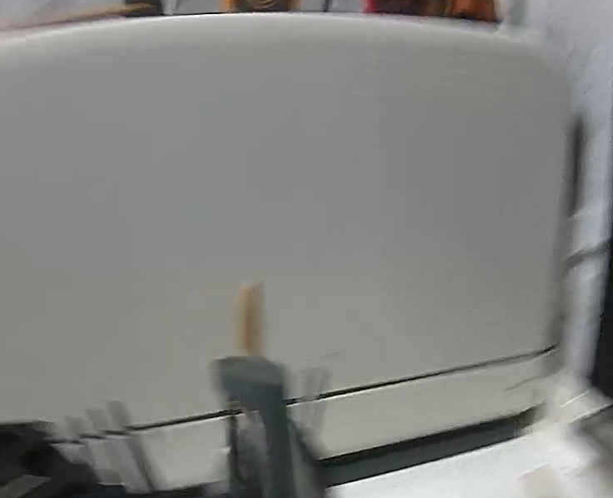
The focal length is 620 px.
Say which is more distant from the camera: pixel [159, 178] or pixel [39, 2]. Answer in a sentence.
Pixel [39, 2] is farther.
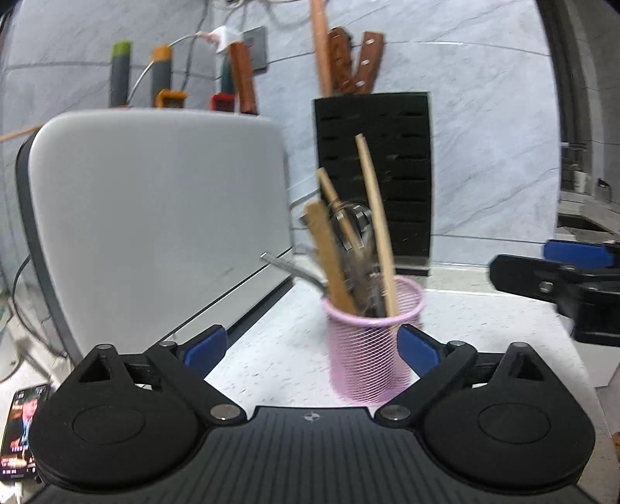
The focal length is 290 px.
Say which is more distant from the camera: pixel [64, 219] or pixel [435, 128]. Answer in a sentence.
Pixel [435, 128] is farther.
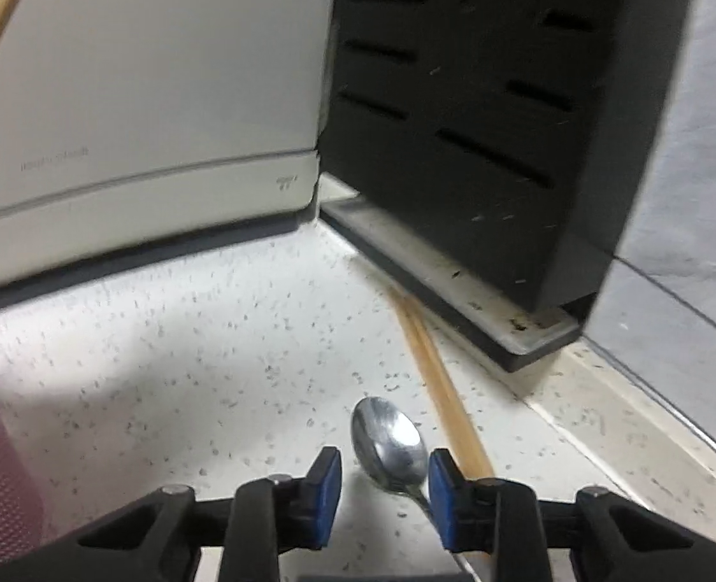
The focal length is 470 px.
Say which is more distant from the camera: pixel [457, 354] or pixel [563, 1]. Answer in a sentence.
Pixel [457, 354] is farther.
